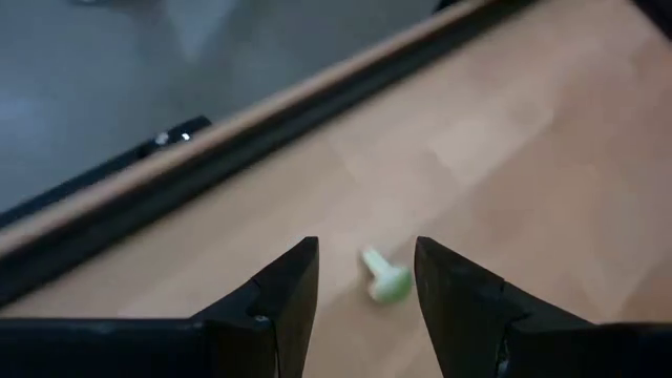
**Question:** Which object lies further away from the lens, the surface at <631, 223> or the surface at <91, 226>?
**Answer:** The surface at <631, 223>.

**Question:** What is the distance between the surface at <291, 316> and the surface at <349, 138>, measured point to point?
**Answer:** 185mm.

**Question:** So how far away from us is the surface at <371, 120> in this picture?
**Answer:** 247mm.

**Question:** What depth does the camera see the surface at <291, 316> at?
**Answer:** 65mm.

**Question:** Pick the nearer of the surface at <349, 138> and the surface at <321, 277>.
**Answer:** The surface at <321, 277>.

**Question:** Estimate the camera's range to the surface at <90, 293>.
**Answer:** 180mm.

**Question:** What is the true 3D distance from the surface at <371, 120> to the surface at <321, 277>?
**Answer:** 117mm.

